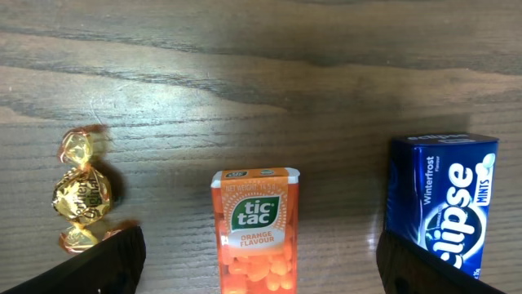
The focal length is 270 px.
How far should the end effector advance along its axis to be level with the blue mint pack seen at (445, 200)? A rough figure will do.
1 inch
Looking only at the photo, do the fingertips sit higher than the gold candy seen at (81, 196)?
No
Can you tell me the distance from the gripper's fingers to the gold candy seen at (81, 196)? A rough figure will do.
3 inches
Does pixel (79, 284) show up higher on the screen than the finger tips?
No
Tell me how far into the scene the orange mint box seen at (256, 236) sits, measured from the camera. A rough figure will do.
5 inches
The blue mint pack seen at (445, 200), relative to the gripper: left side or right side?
Right
